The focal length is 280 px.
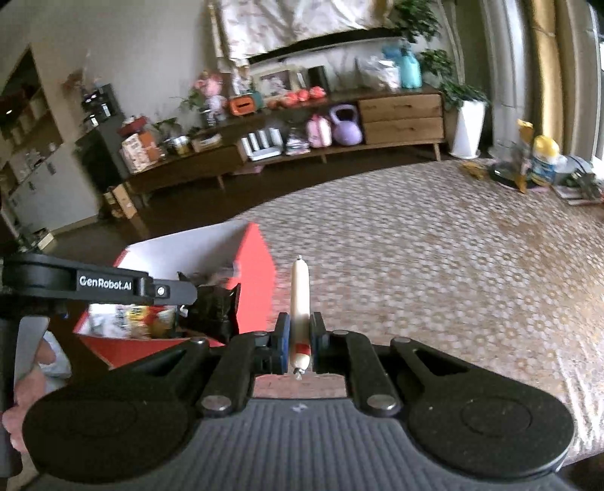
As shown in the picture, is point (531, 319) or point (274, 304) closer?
point (531, 319)

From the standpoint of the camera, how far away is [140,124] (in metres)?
2.020

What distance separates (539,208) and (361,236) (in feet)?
1.274

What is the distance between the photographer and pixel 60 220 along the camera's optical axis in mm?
2672

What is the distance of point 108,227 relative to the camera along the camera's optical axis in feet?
7.464

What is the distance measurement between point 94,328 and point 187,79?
212.8 cm

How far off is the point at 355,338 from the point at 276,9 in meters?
1.987

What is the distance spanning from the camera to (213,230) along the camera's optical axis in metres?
0.437

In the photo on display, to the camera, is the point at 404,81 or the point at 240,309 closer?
the point at 240,309

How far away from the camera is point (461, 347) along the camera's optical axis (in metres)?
0.287

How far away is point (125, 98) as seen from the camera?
191.6 centimetres

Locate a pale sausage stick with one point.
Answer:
[300,295]

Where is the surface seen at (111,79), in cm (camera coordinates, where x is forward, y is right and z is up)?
(176.7, -169.1, 156.3)

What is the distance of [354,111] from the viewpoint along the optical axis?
154.0 cm

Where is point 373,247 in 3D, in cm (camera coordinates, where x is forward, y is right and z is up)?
(46.1, 12.5, 0.7)

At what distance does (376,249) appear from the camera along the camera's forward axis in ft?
1.498

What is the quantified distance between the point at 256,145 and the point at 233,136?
0.179 m

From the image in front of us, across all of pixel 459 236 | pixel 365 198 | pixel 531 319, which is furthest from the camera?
pixel 365 198
